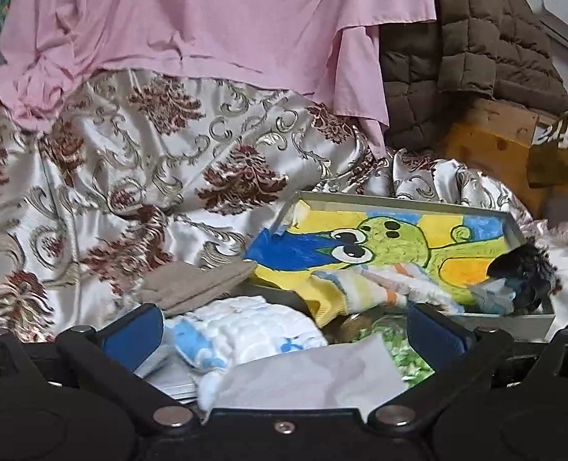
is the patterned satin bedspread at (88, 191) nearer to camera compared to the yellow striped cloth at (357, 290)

no

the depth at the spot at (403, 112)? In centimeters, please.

~84.3 cm

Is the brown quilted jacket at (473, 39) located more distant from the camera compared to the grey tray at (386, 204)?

yes

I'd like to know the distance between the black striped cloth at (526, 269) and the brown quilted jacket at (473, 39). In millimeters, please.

~598 mm

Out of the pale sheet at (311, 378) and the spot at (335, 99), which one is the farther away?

the spot at (335, 99)

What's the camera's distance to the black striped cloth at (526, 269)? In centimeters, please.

~33.5 cm

